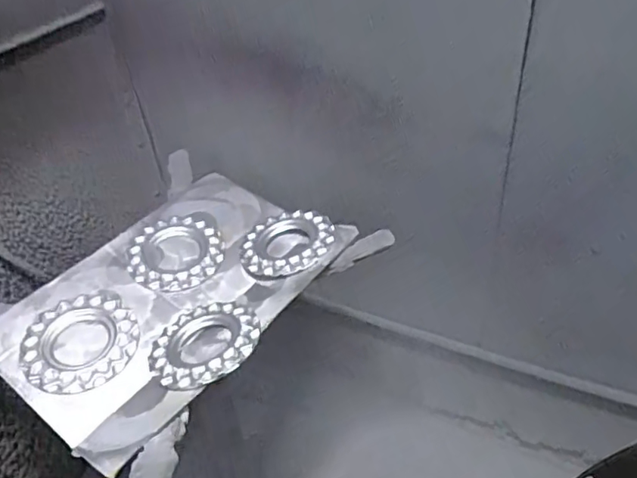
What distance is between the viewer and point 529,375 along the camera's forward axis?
128.7 cm

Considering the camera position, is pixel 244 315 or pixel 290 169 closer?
pixel 244 315

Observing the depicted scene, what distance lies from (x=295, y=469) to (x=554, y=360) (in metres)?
0.70

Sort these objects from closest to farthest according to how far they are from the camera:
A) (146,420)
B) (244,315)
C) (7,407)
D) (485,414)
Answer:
(146,420)
(244,315)
(7,407)
(485,414)

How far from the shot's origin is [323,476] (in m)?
1.38

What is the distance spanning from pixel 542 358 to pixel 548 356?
1.7cm

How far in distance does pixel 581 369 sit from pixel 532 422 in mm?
181

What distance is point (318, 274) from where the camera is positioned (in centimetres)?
87.9

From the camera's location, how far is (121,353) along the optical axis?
2.648 feet

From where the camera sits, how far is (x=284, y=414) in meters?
1.45

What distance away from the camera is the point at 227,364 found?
2.432ft

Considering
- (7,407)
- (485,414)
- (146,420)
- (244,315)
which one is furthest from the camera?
(485,414)

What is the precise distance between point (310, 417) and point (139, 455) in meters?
0.84

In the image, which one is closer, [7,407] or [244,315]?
[244,315]

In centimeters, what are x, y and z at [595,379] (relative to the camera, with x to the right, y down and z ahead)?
(62.4, 31.6, 122.4)

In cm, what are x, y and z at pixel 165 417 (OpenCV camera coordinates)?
(-19.5, 22.7, 69.4)

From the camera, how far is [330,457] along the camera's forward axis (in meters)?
1.40

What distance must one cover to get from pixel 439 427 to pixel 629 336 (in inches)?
19.62

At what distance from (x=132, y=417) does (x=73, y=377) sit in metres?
0.12

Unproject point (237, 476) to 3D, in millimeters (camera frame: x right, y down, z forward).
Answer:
(-210, 611, 1402)

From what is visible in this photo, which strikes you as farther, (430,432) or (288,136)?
(430,432)

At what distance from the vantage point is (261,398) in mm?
1451

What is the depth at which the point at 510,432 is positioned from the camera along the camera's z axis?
4.362 ft
